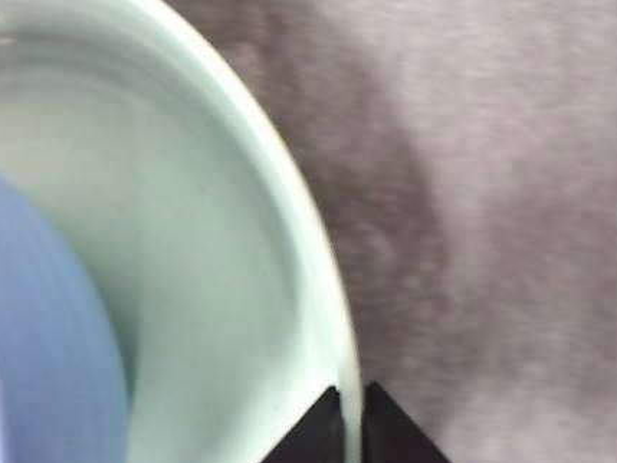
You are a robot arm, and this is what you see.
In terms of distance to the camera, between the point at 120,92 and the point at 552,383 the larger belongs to the point at 120,92.
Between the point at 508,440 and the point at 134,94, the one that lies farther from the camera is the point at 134,94.
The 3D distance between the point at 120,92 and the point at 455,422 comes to 10.3 centimeters.
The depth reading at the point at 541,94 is 12.5 centimeters.
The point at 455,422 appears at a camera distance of 13.1 centimeters.
